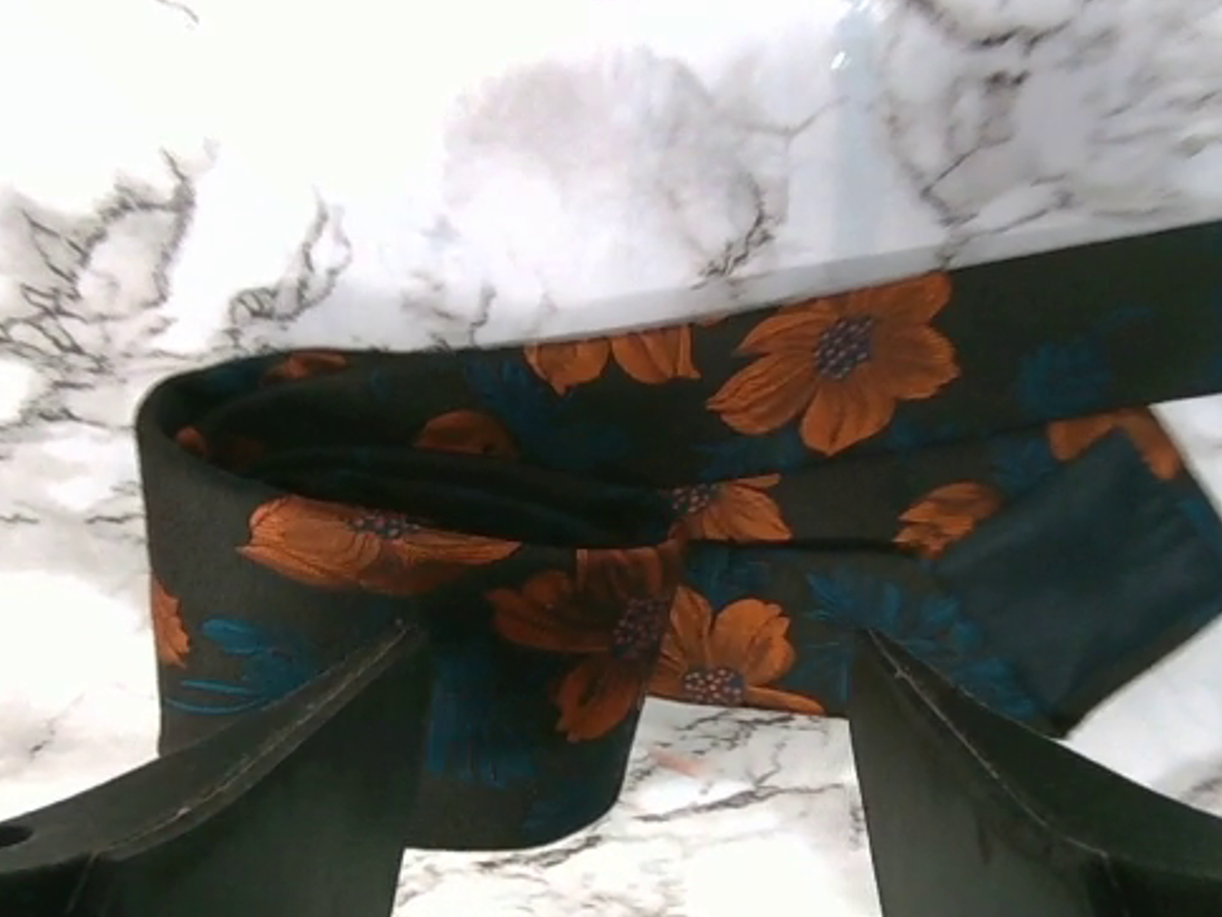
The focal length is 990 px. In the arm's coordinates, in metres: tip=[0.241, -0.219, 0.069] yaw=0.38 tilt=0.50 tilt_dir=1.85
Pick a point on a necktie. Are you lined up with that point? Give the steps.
Necktie: at (676, 512)
Where the gripper would land: (631, 621)
Offset right in the image ≈ 0.010 m
Offset up in the image ≈ 0.006 m
Image right, in the arm's axes = (cos(yaw), sin(yaw)) = (cos(0.38), sin(0.38)) = (0.929, 0.371)
Image up, in the arm's axes = (-sin(yaw), cos(yaw)) = (-0.371, 0.929)
Move = offset right × image right + offset up × image up = 0.010 × (0.929, 0.371) + 0.006 × (-0.371, 0.929) = (0.007, 0.009) m
Goal = tip + move = (0.241, -0.219) + (0.007, 0.009) = (0.248, -0.210) m
Distance to move = √(0.007² + 0.009²) = 0.011 m
Lined up (within 0.02 m)? 0.011 < 0.02, so yes
